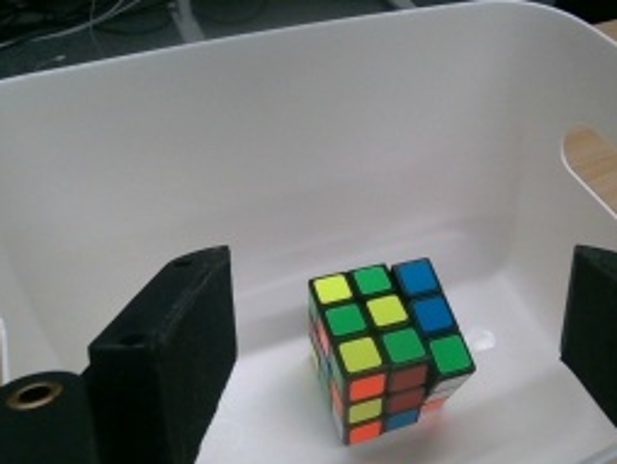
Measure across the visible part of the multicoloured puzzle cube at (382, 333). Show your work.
Physical span ~ 7.6 cm
Opposite edges: (359, 268), (414, 421)
Apparent span = sqrt((414 - 359)**2 + (421 - 268)**2) = 163 px
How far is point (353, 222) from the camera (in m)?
0.30
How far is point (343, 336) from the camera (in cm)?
21.7
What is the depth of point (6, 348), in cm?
18.2
